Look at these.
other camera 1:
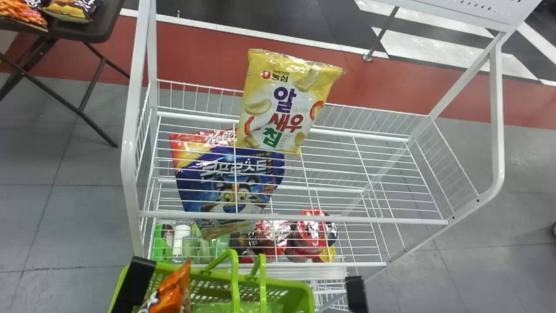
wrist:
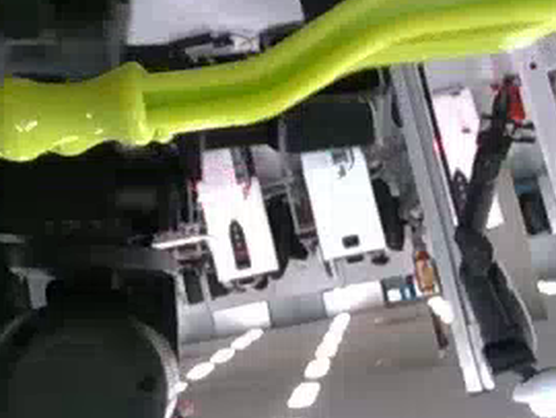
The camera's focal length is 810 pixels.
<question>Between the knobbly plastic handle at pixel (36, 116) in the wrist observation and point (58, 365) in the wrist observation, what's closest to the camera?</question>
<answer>the knobbly plastic handle at pixel (36, 116) in the wrist observation</answer>
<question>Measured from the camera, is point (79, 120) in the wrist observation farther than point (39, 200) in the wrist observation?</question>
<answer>no</answer>
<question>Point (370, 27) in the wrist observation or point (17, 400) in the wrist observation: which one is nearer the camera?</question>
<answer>point (370, 27) in the wrist observation</answer>
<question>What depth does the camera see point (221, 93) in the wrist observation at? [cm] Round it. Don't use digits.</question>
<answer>sixteen centimetres</answer>
